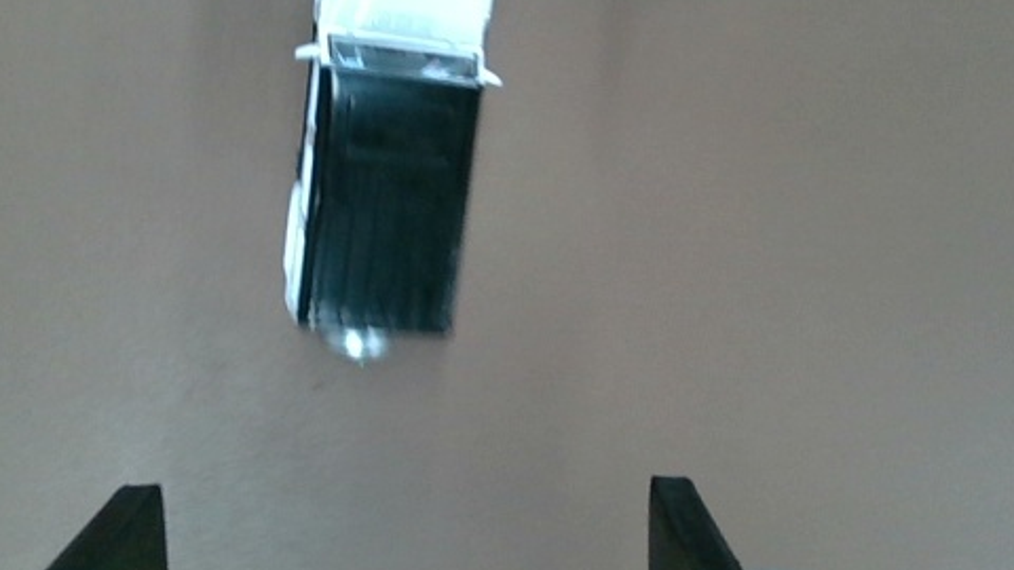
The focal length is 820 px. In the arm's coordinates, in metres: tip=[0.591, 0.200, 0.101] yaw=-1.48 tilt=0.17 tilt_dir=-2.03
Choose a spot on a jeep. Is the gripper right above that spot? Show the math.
Jeep: pixel (391, 144)
Going straight down, the gripper lands at: (383, 316)
Offset right in the image ≈ 0.001 m
Offset up in the image ≈ 0.065 m
Image right, in the arm's axes = (cos(yaw), sin(yaw)) = (cos(-1.48), sin(-1.48)) = (0.091, -0.996)
Image up, in the arm's axes = (-sin(yaw), cos(yaw)) = (0.996, 0.091)
Move = offset right × image right + offset up × image up = 0.001 × (0.091, -0.996) + 0.065 × (0.996, 0.091) = (0.065, 0.005) m
New position = tip + move = (0.591, 0.200) + (0.065, 0.005) = (0.656, 0.205) m
Distance to move = √(0.065² + 0.005²) = 0.065 m
Lined up (within 0.02 m)? 0.065 ≥ 0.02, so no
